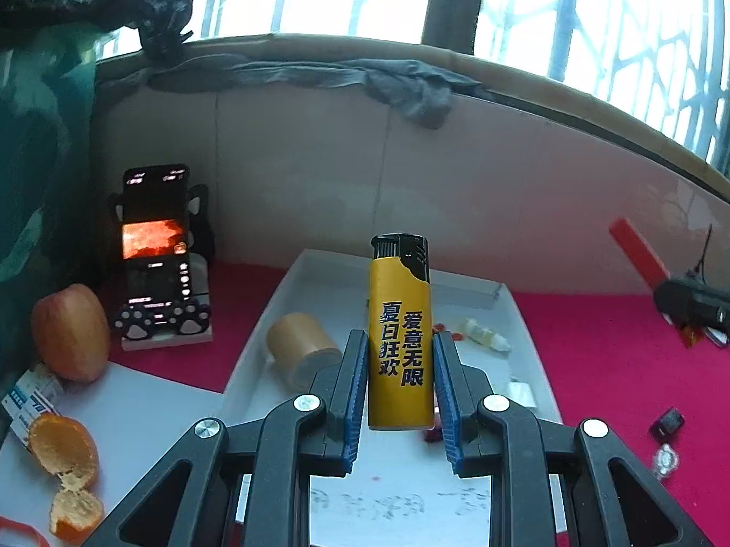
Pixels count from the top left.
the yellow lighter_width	0.023 m
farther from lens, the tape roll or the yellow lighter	the tape roll
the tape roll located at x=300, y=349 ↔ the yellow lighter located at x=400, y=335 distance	0.144 m
